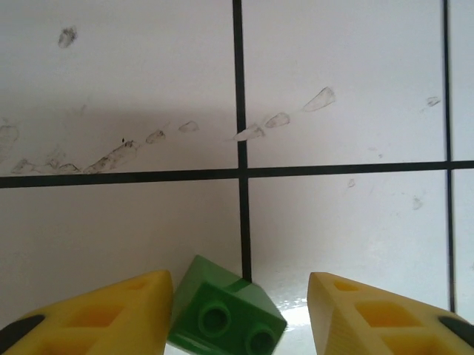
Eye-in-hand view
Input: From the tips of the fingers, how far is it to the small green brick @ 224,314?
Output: Around 12 millimetres.
